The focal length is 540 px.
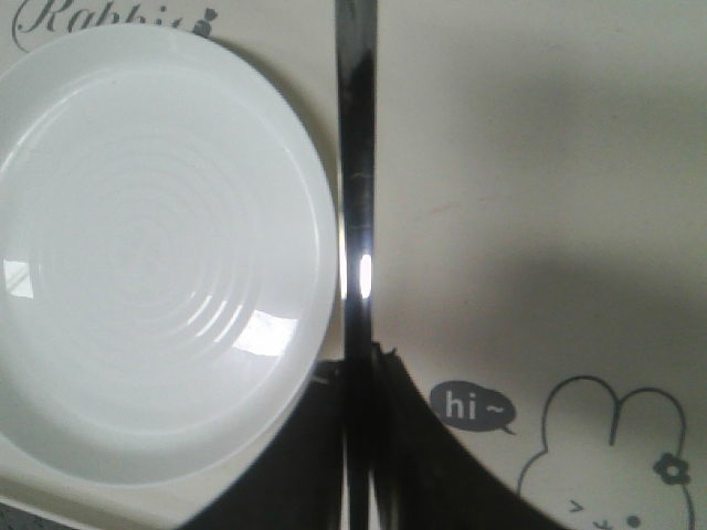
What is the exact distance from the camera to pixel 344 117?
0.090 m

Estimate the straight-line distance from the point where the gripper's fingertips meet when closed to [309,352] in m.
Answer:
0.079

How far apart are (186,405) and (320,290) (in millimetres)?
79

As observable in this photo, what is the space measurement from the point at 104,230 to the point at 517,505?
0.701ft

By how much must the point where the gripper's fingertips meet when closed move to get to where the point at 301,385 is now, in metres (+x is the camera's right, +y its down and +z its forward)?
(-0.021, 0.018, 0.088)

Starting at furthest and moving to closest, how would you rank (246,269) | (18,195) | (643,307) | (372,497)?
(18,195) > (246,269) > (643,307) > (372,497)

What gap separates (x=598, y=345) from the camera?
0.199 metres

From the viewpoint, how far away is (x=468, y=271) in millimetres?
206

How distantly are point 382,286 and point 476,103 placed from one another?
3.07 inches

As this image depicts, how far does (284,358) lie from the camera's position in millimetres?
207

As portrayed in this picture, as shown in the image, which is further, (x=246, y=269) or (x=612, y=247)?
(x=246, y=269)

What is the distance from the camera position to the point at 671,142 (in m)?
0.195

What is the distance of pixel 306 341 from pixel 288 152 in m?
0.071

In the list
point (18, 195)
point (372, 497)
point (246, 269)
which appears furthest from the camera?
point (18, 195)

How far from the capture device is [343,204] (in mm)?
101

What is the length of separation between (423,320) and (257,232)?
75 millimetres

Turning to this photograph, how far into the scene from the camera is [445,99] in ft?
0.681

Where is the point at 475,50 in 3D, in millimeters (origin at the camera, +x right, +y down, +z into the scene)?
(47, -76, 207)

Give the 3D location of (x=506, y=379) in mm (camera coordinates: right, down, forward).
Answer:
(58, 47, 204)

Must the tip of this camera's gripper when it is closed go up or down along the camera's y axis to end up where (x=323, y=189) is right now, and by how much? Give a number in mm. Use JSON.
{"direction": "up", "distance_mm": 55}

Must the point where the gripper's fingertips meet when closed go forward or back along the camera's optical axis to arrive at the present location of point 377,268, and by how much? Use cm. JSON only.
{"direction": "forward", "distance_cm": 9.4}

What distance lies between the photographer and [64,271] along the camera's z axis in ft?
0.778

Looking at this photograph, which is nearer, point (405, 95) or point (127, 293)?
point (405, 95)

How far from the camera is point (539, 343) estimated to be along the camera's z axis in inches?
7.95

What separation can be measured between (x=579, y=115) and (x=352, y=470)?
16.3 centimetres

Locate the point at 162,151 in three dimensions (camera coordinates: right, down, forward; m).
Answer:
(-0.078, -0.042, 0.229)

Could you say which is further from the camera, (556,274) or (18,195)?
(18,195)
